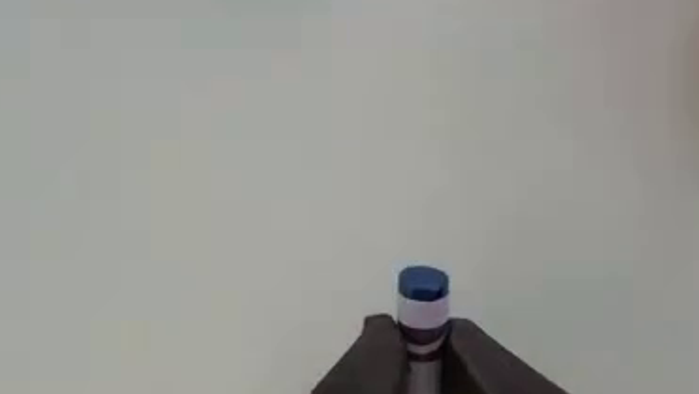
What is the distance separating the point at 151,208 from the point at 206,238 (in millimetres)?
27

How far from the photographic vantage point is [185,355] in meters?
0.24

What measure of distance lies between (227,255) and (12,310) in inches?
3.67

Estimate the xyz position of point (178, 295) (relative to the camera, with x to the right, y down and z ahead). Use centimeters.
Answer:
(-6.9, 4.0, 24.5)

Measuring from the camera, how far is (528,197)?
0.22 meters

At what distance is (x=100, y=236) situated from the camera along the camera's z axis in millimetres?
254

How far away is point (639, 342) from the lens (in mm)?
212

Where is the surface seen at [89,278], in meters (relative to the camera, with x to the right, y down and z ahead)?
(-0.106, 0.033, 0.251)

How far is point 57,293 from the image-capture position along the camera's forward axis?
0.824 ft

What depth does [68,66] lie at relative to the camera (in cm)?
25.9

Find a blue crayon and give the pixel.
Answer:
[421, 291]

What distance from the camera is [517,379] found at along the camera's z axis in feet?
0.26

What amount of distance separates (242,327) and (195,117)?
0.09m

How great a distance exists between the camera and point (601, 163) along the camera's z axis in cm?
22.0

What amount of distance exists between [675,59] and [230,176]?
17.2cm
